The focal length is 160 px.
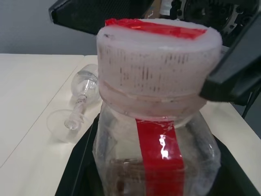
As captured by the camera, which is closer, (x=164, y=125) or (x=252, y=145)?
(x=164, y=125)

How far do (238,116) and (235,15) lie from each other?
0.937 ft

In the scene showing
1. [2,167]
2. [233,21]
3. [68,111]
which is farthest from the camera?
[68,111]

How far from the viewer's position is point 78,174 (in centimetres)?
5.7

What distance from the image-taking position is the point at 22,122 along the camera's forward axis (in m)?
0.309

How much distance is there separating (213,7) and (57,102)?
34.0 cm

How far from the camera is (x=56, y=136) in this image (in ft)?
0.920

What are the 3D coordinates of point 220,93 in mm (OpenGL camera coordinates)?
(33, 2, -60)

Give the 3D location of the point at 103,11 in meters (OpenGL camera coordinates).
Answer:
(-0.016, 0.048, -0.088)

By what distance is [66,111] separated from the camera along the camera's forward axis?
33.2 centimetres

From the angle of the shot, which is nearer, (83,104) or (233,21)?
(233,21)

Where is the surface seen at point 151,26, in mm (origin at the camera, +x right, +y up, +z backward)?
(8, 29, -65)

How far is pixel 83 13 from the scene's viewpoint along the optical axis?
0.078 metres

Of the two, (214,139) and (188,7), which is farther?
(188,7)

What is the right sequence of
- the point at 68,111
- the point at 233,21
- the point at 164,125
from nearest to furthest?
1. the point at 164,125
2. the point at 233,21
3. the point at 68,111

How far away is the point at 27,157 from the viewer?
0.814 feet

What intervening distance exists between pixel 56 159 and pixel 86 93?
0.146 m

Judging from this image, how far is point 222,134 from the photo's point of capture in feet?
0.962

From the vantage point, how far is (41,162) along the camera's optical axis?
24.0 centimetres

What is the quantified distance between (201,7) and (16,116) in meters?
0.367

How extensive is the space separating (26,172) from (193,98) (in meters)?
0.264

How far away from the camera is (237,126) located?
12.28 inches
